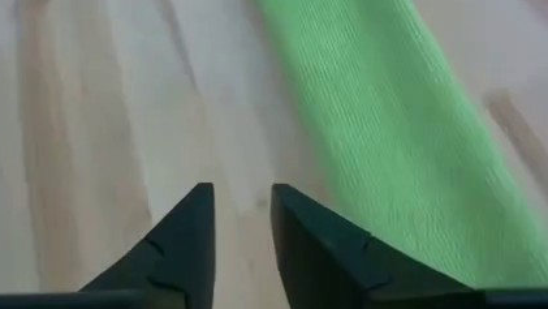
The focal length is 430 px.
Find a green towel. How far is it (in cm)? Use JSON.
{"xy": [424, 189], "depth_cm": 19.3}
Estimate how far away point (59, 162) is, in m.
0.263
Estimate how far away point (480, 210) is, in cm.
18.2
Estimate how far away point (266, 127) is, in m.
0.229
